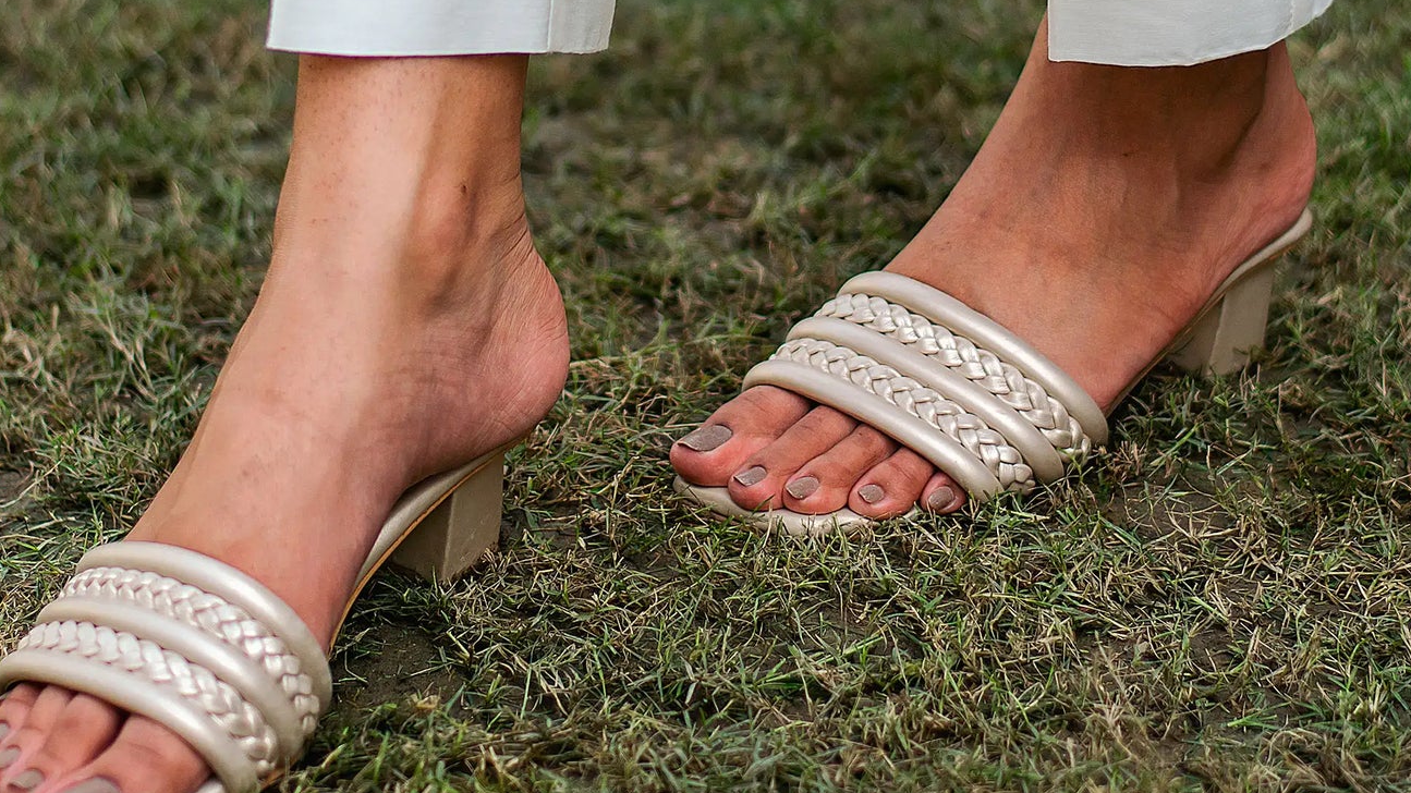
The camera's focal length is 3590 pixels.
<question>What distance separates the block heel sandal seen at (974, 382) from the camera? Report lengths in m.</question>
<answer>1.33m</answer>
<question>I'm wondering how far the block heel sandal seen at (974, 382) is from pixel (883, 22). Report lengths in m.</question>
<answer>0.42m</answer>
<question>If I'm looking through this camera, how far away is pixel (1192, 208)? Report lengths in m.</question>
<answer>1.39m</answer>
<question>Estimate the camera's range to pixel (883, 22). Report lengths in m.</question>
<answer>1.73m</answer>
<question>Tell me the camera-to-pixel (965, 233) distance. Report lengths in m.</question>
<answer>1.39m</answer>
